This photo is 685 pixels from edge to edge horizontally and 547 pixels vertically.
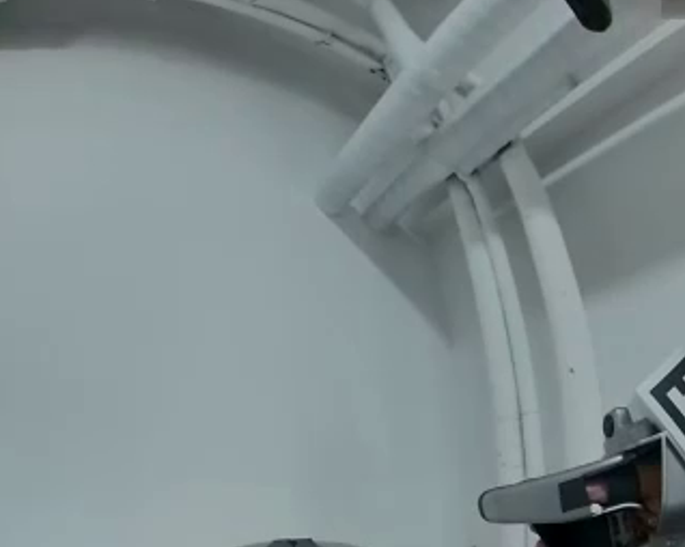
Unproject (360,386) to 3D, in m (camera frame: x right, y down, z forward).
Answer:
(0.054, 0.297, 0.835)

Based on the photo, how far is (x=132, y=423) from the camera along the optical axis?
1.660 feet

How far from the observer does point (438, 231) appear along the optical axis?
128.5 cm

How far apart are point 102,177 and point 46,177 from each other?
0.469 ft

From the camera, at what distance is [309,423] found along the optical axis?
0.709 meters

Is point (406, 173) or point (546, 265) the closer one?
point (546, 265)

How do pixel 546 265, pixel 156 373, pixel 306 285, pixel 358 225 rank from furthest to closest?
1. pixel 358 225
2. pixel 306 285
3. pixel 546 265
4. pixel 156 373

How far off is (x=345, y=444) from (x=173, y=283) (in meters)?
0.577

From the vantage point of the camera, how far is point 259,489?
0.572 metres

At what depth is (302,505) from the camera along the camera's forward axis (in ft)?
1.979

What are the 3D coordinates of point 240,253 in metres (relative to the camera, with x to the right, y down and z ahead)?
(-0.257, -0.060, 0.823)

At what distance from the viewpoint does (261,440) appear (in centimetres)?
62.9

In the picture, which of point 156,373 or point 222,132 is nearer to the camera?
point 156,373

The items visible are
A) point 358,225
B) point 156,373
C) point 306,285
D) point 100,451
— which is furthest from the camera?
point 358,225

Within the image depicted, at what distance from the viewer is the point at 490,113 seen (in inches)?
32.17

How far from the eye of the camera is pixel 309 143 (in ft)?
3.867

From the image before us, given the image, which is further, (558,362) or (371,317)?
(371,317)

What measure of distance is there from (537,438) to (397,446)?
14.48 inches

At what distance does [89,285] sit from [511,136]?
1.070 meters

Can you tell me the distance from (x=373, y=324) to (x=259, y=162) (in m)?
0.600

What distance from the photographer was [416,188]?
1032mm

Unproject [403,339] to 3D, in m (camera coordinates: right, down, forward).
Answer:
(0.193, 0.196, 0.997)

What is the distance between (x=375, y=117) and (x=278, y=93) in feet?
1.822
